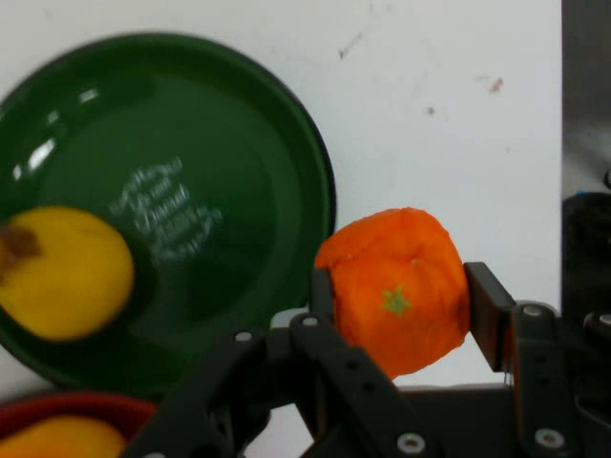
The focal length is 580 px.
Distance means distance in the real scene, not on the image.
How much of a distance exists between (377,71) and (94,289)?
0.235 metres

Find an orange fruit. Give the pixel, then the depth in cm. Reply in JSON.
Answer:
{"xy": [400, 286], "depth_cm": 18.0}

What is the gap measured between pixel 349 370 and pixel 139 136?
0.312 meters

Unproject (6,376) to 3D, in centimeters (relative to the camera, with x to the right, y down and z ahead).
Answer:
(-18.8, 9.3, 36.5)

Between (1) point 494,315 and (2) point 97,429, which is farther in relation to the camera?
(2) point 97,429

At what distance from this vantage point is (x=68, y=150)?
0.386m

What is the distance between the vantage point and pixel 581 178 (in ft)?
3.252

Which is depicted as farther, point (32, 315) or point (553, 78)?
point (553, 78)

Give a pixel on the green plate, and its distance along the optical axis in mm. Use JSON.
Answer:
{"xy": [239, 142], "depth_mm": 387}

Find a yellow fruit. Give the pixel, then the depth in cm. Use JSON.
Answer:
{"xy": [63, 272], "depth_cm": 30.6}

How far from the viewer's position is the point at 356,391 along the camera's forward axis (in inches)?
4.19

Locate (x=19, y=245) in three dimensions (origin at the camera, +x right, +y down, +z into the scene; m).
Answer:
(-0.144, 0.009, 0.294)

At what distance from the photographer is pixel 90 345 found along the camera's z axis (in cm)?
35.8

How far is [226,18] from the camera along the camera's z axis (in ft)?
1.339

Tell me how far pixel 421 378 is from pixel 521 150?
16.8 centimetres

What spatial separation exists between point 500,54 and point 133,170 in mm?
265

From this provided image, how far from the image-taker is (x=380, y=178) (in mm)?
390

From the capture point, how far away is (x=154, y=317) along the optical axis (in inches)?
14.54

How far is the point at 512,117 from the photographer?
39.9cm

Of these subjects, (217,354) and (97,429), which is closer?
(217,354)
